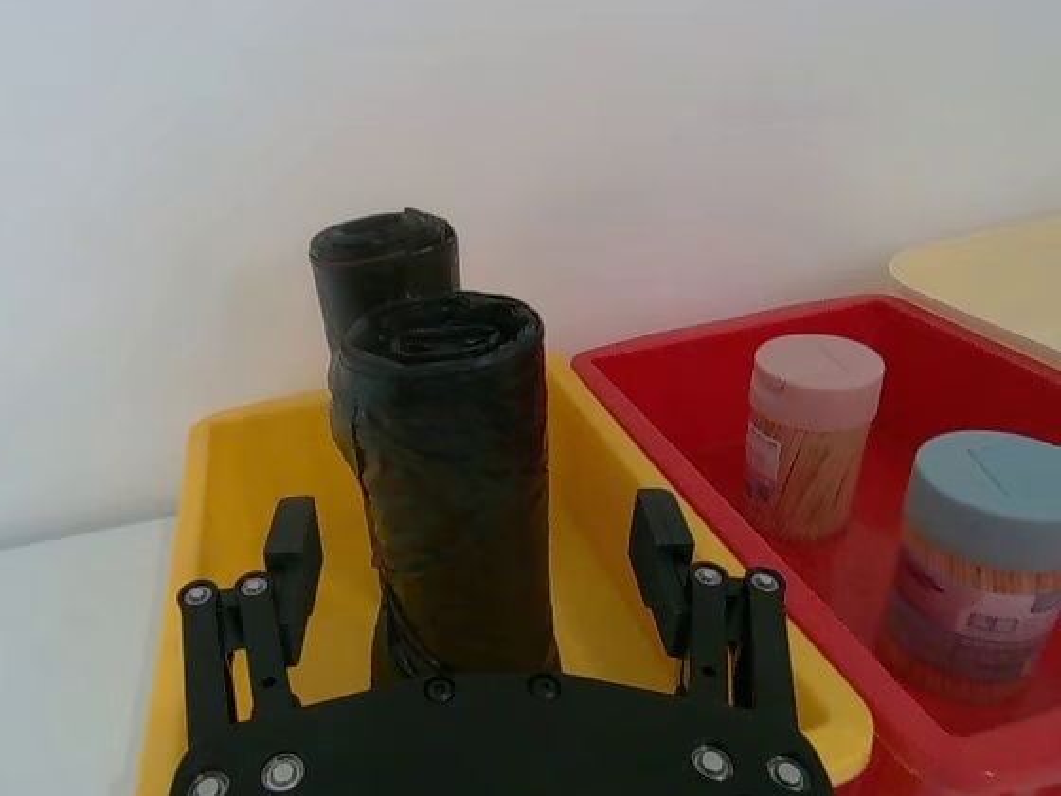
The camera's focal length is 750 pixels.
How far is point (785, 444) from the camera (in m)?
0.31
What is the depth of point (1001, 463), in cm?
22.6
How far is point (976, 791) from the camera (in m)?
0.16
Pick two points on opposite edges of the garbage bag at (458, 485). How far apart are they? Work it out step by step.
Physical span ~ 4.7 cm
Edge pixels: (361, 490), (547, 482)
Span in the image = sqrt((547 - 361)**2 + (490 - 482)**2) = 186 px
